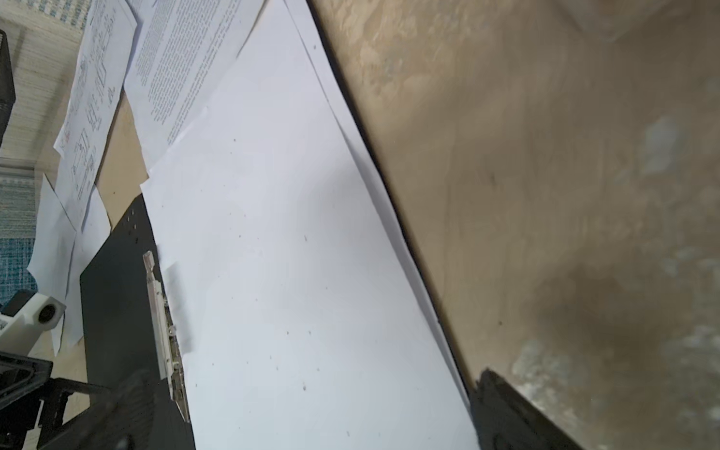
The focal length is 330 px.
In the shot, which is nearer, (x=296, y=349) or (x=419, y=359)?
(x=419, y=359)

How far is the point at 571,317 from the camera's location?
12.1 cm

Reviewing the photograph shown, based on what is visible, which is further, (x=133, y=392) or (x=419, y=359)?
(x=419, y=359)

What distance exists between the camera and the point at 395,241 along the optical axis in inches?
6.10

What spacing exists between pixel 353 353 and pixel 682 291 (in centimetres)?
12.0

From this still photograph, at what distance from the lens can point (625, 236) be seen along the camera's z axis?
114 millimetres

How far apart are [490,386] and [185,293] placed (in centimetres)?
23.9

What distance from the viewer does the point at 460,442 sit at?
140 millimetres

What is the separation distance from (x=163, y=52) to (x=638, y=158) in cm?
35.9

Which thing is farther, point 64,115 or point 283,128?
point 64,115

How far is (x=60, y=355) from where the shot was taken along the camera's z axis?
47.1 centimetres

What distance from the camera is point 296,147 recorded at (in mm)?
188

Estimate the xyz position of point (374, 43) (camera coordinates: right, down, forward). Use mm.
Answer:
(6, -85, 162)

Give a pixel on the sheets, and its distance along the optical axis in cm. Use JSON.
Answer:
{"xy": [298, 273], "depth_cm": 18.6}

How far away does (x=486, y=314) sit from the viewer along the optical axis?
5.32 inches

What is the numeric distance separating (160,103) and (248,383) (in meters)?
0.26

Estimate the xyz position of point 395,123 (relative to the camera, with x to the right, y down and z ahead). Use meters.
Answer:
(0.016, -0.045, 0.156)

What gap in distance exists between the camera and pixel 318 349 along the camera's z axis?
179 mm
